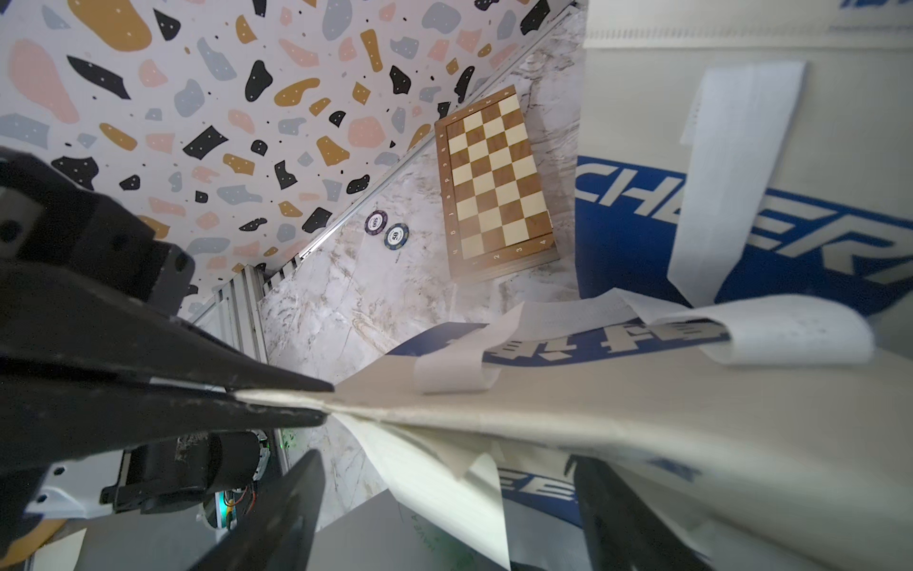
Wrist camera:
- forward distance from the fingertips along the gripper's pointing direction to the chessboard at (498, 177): 0.33 meters.
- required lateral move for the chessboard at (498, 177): Right.
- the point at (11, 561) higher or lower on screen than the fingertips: Lower.
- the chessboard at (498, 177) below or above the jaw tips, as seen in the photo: Above.
